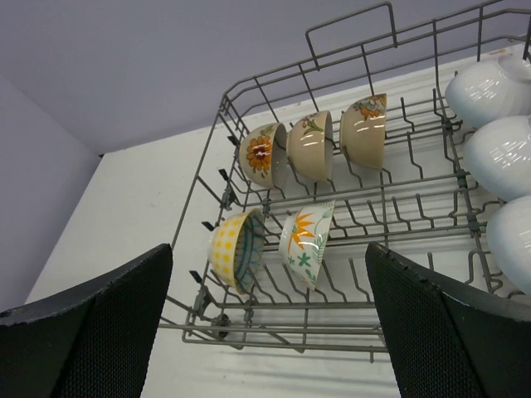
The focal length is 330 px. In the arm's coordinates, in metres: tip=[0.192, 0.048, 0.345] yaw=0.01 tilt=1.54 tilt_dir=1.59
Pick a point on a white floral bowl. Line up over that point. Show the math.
White floral bowl: at (307, 242)
Where the gripper would land: (386, 372)
Error right in the image ≈ -0.042 m
Error up in the image ≈ 0.115 m
Image right, in the arm's axes = (cos(yaw), sin(yaw)) = (cos(0.01), sin(0.01)) = (1.000, 0.010)
Image up, in the arm's axes = (-sin(yaw), cos(yaw)) = (-0.010, 1.000)
Move = error right · image right + error up · image up = -0.042 · (1.000, 0.010) + 0.115 · (-0.010, 1.000) = (-0.043, 0.115) m
Goal = tip + move = (0.192, 0.048) + (-0.043, 0.115) = (0.149, 0.163) m
Distance to move = √((-0.043)² + 0.115²) = 0.123 m
Lined up to begin with (within 0.02 m)? 0.123 ≥ 0.02, so no
